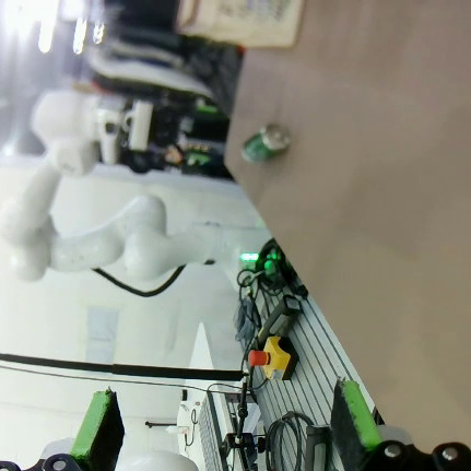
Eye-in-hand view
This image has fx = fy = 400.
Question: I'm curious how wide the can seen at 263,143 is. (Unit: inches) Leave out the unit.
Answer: 2.1

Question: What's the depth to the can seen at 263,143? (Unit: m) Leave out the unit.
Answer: 0.696

